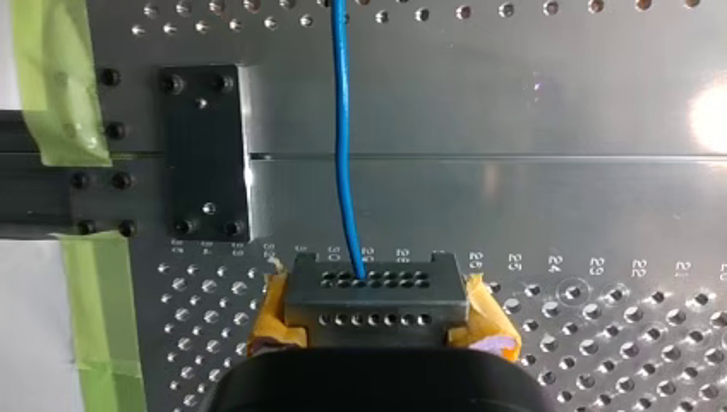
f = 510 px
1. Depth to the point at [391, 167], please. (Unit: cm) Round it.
28 cm
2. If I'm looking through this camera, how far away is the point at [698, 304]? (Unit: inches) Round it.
10 in
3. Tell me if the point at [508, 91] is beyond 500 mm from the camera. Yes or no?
no
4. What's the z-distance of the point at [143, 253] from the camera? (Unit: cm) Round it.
32 cm
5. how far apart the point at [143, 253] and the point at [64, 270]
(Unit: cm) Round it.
6 cm
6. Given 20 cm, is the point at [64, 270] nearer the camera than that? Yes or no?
no
